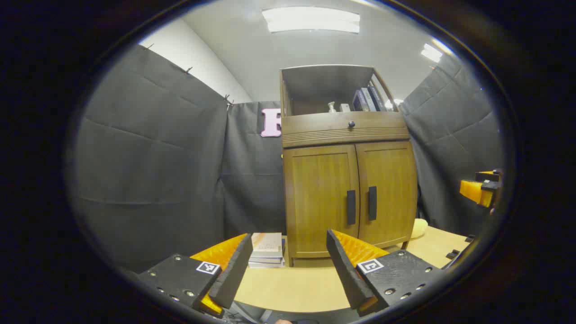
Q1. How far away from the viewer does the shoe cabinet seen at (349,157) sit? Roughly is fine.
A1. approximately 49 centimetres

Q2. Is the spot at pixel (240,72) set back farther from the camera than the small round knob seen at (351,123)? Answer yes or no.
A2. yes

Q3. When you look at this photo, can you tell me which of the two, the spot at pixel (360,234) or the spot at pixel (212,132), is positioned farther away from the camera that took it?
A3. the spot at pixel (212,132)

